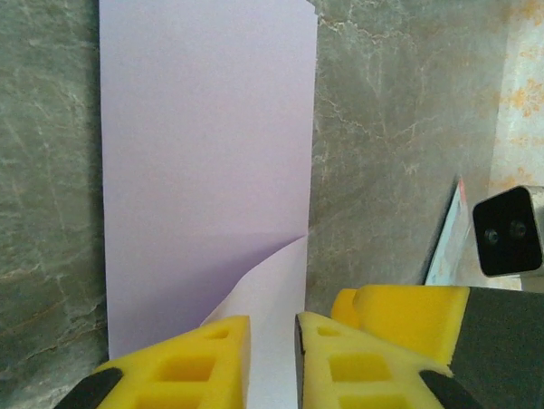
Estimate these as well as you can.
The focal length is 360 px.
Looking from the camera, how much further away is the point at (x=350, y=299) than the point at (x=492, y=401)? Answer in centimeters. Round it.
Roughly 5 cm.

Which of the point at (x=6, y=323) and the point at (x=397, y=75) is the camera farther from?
The point at (x=397, y=75).

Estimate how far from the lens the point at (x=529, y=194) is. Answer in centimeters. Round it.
Roughly 17 cm.

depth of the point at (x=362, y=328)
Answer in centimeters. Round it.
Roughly 13 cm.

